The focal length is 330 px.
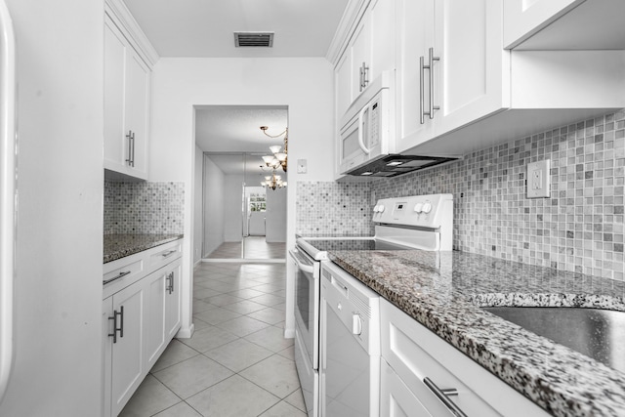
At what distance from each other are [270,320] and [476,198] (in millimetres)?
2318

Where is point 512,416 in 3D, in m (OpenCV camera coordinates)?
(0.25, 0.26, 0.40)

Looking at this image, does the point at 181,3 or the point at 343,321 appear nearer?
the point at 343,321

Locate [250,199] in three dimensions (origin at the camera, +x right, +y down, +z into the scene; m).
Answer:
(-1.55, -0.22, 8.12)

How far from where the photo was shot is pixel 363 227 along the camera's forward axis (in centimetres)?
278

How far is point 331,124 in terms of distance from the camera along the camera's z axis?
2.77 metres

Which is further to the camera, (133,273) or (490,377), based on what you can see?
(133,273)

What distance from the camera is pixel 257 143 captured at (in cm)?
632

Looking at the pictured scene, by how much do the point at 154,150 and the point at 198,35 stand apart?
0.98 metres

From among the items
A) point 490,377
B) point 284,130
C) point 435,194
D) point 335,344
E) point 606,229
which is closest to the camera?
point 490,377

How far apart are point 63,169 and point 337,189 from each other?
2.17 meters

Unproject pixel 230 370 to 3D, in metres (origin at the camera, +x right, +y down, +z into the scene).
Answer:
(-0.54, 1.08, 2.17)

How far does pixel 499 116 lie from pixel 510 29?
0.22 m

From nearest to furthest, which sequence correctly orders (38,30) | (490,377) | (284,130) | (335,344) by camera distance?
1. (490,377)
2. (38,30)
3. (335,344)
4. (284,130)

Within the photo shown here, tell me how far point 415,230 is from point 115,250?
150 cm

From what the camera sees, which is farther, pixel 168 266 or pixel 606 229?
pixel 168 266

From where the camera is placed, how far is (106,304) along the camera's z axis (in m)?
1.41

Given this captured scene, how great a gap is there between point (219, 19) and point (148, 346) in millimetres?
2148

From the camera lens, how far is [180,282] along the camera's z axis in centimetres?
269

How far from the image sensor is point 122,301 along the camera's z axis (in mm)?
1578

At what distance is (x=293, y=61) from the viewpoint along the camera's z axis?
2.77 m

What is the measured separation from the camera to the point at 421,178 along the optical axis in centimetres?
196

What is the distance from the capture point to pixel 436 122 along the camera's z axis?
3.68ft
